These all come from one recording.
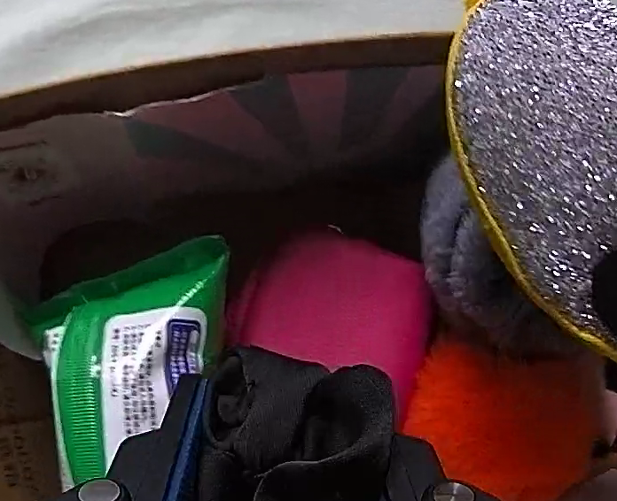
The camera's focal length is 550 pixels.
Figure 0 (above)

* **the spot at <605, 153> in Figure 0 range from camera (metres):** 0.100
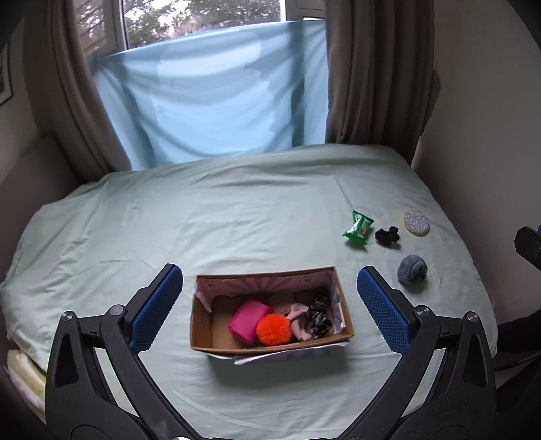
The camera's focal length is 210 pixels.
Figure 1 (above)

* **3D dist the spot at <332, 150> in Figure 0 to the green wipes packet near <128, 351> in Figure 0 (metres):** 0.089
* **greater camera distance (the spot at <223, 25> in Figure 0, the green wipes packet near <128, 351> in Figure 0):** spot at <223, 25> in Figure 0
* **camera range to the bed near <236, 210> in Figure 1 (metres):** 0.676
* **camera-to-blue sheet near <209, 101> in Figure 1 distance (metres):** 0.842
